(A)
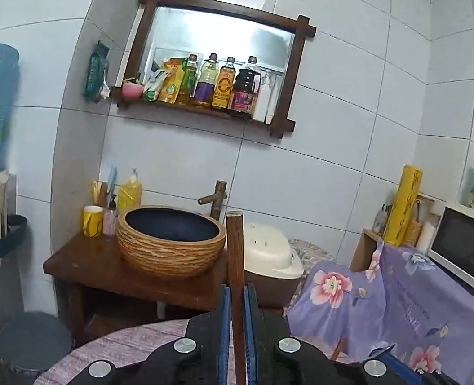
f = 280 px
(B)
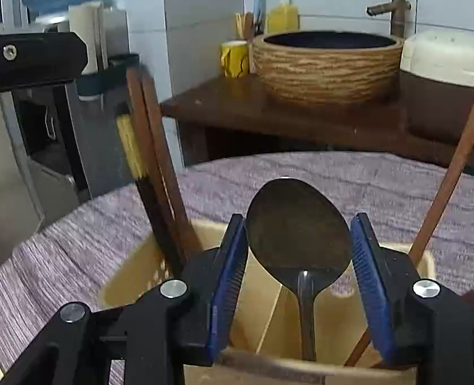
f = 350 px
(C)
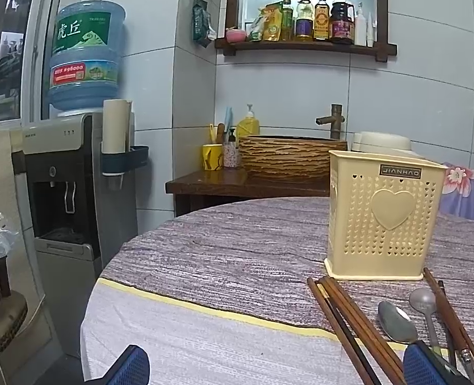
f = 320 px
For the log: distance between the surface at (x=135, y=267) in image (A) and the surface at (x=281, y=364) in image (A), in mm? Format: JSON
{"result_mm": 840}

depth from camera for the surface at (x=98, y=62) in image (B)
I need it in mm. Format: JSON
{"result_mm": 755}

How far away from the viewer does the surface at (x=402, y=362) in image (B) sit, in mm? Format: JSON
{"result_mm": 64}

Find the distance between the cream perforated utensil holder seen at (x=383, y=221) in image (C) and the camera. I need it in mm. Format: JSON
{"result_mm": 344}

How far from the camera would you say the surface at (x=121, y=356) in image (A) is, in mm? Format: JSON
{"result_mm": 457}

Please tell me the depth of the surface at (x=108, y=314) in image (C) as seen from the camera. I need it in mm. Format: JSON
{"result_mm": 300}

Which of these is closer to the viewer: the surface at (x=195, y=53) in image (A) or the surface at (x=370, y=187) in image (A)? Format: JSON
{"result": "surface at (x=195, y=53) in image (A)"}

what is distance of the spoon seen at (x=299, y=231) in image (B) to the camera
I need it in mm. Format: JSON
{"result_mm": 114}

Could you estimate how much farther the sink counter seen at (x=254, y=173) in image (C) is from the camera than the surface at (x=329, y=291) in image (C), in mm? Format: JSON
{"result_mm": 729}

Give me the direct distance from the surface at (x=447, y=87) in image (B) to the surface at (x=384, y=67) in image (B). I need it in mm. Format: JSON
{"result_mm": 192}

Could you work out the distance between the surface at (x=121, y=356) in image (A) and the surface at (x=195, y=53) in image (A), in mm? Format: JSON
{"result_mm": 1078}

